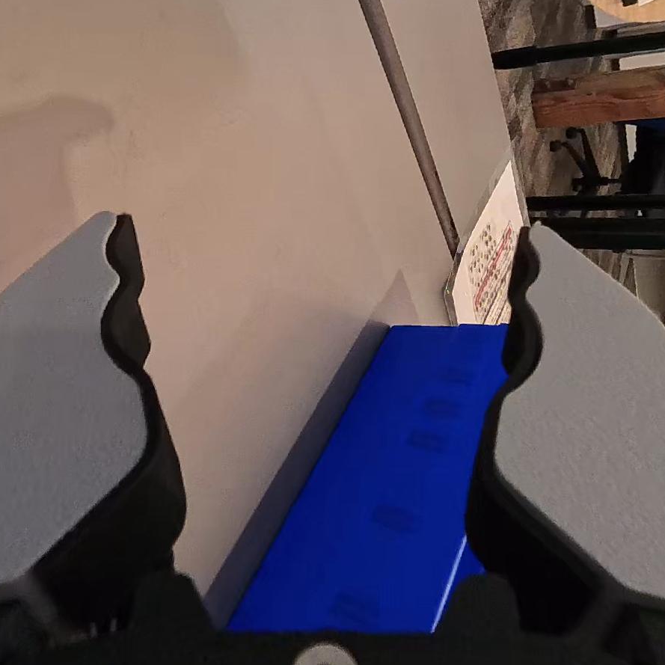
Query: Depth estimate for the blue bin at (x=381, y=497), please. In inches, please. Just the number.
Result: 13.0
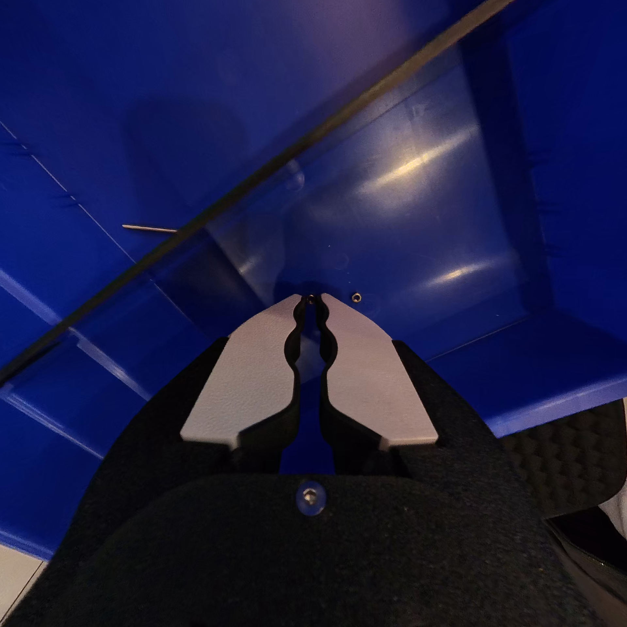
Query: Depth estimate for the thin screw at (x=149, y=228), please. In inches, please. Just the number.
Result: 5.0
